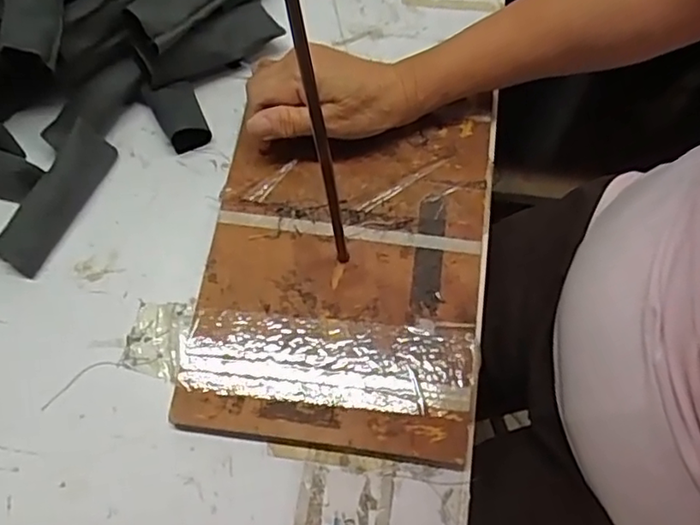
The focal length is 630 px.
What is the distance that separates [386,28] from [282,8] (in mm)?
85

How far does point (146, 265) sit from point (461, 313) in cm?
21.4

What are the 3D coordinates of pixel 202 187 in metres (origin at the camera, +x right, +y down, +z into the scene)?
(-0.106, -0.053, 0.451)

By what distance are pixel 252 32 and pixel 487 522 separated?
40.8 centimetres

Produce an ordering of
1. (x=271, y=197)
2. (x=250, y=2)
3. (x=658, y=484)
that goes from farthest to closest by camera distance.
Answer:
(x=250, y=2)
(x=271, y=197)
(x=658, y=484)

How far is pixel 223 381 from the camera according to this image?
0.380 m

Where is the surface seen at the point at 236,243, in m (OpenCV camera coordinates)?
(-0.076, -0.013, 0.420)

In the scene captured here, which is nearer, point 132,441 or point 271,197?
point 132,441

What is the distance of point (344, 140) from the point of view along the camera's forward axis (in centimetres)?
42.8

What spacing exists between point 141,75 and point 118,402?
0.232m

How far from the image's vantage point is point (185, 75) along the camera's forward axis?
458mm

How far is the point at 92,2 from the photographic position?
1.374 feet

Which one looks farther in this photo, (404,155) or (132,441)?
(404,155)

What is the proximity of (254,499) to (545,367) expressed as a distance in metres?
0.210

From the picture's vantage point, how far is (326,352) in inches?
15.28

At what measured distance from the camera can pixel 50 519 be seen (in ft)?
1.206

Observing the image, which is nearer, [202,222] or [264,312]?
[264,312]

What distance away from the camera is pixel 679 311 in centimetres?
32.2

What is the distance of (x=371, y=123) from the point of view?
41.7cm

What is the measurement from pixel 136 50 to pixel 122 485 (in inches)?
11.44

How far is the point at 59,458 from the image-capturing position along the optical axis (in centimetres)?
38.1

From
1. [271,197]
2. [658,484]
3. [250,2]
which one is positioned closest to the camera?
[658,484]

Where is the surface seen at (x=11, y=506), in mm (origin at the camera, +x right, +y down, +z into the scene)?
(-201, 145, 371)
